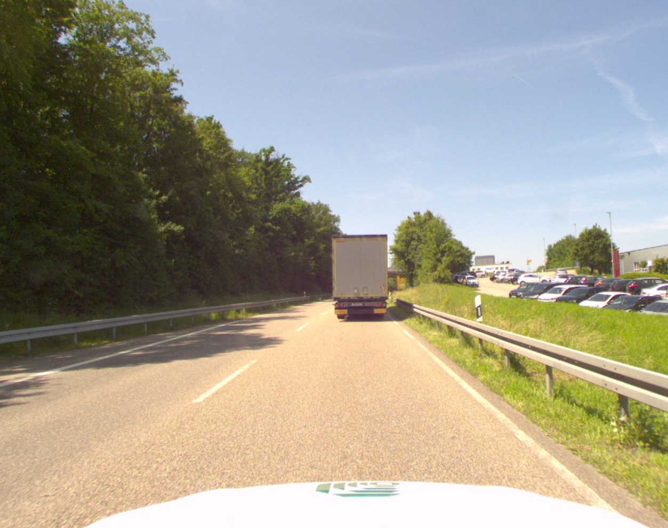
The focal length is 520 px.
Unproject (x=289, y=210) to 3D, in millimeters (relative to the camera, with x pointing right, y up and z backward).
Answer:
(-5363, 6308, -63359)

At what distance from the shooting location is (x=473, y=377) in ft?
28.0

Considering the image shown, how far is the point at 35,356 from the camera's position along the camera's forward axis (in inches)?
588

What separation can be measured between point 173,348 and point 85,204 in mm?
11937

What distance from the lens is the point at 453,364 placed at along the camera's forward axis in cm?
1006

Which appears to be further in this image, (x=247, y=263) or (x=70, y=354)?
(x=247, y=263)

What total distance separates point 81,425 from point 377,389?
3.97 metres

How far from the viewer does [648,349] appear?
1174cm

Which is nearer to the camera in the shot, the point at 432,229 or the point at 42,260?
the point at 42,260

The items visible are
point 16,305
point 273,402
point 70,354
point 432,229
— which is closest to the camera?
point 273,402

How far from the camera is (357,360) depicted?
10807mm

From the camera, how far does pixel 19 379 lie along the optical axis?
967 centimetres

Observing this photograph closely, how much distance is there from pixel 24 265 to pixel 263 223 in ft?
126

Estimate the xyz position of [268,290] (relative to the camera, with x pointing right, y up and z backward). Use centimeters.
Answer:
(-764, -316, -6135)

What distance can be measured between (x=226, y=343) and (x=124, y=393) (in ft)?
23.3

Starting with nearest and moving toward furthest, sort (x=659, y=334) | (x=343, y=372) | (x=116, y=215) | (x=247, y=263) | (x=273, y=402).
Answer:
(x=273, y=402) < (x=343, y=372) < (x=659, y=334) < (x=116, y=215) < (x=247, y=263)

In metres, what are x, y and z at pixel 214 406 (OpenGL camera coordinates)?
(-1.57, -1.86, -6.81)

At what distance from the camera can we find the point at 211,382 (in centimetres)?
851

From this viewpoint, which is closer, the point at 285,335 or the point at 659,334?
the point at 659,334

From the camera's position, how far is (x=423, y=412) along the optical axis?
6.27 m

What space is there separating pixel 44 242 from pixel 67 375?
42.3 ft

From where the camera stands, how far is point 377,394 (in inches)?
288

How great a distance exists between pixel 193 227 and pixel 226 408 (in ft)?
93.9
